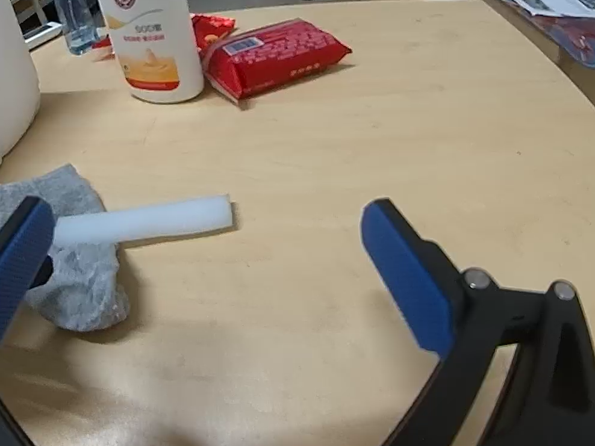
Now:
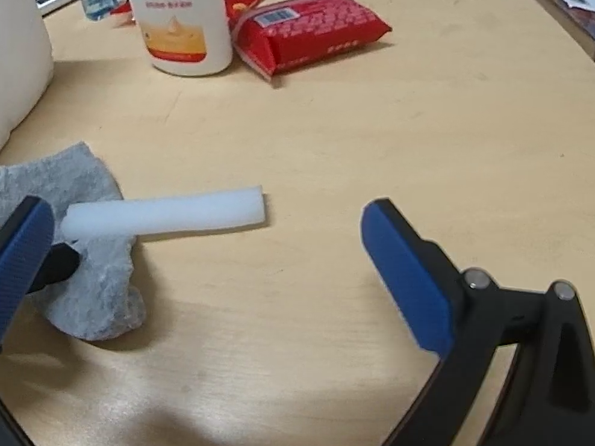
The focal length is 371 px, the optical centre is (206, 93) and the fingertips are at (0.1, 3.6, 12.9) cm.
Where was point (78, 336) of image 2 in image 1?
[70, 328]
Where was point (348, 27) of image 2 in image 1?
[310, 51]
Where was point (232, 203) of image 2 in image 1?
[204, 210]
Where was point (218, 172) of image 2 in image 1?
[192, 185]
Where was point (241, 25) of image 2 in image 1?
[211, 55]
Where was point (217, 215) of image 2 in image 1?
[190, 221]
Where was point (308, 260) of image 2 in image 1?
[275, 257]
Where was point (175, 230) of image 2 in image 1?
[154, 236]
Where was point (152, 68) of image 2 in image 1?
[130, 97]
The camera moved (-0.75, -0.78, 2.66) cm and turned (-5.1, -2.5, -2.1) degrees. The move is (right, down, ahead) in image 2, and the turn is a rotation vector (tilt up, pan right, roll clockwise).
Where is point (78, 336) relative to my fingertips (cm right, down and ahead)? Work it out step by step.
In image 1: (70, 328)
Lens distortion: large, but it has little effect on this depth
Corrected for the turn = (70, 328) rotated by (5.1, 2.5, 2.1) degrees = (87, 277)
Parallax in y = 277 - 336 = -59 px
Pixels from centre = 277 - 93 = 184 px
Depth = (focal length × move down - pixels from centre × move ahead) / parallax = (371 × (-0.78) - 184 × 2.66) / (-59) = (-289.38 - 489.44) / (-59) = -778.82 / (-59) = 13.2 cm
Right of the camera ≈ -5.7 cm
Down from the camera ≈ 10.9 cm
From the fingertips = (right, down, depth) - fingertips = (-5.7, 10.9, 13.2) - (0.1, 3.6, 12.9) = (-5.8, 7.3, 0.3) cm
Between the fingers? no
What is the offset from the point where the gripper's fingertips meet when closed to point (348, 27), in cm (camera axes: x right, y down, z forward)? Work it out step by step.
In image 1: (310, 51)
Lens distortion: too large to triangulate
Depth ≈ 26.9 cm
Right of the camera ≈ 11.0 cm
Down from the camera ≈ -5.1 cm
From the fingertips = (right, down, depth) - fingertips = (11.0, -5.1, 26.9) - (0.1, 3.6, 12.9) = (10.9, -8.7, 14.0) cm
Between the fingers? no
